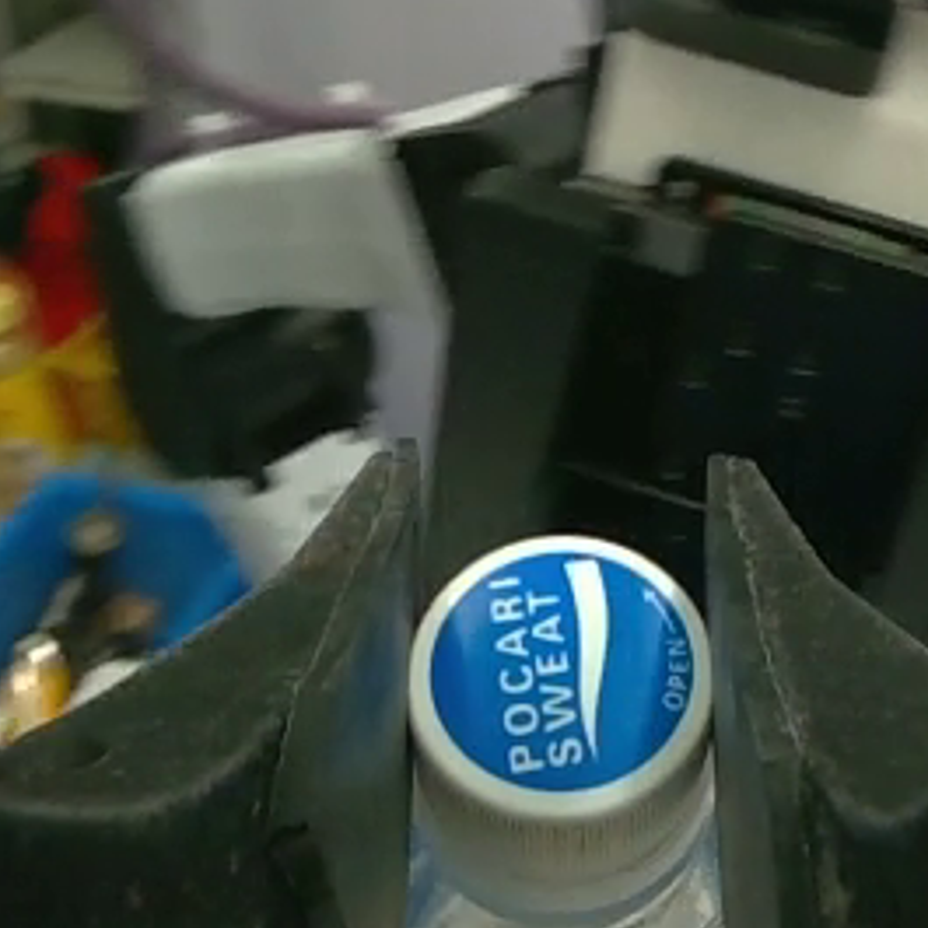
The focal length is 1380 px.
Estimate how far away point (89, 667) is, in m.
0.764
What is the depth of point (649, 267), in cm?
20.6
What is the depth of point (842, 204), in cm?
20.8
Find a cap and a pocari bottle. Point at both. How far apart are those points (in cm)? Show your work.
Cap: at (565, 649), depth: about 13.0 cm
Pocari bottle: at (565, 926), depth: about 13.1 cm
Difference in the image plane: about 2.7 cm
Depth difference = 13.1 - 13.0 = 0.1 cm
Straight-line distance = sqrt(difference in the image plane^2 + depth difference^2) = sqrt(2.7^2 + 0.1^2) = 2.7 cm
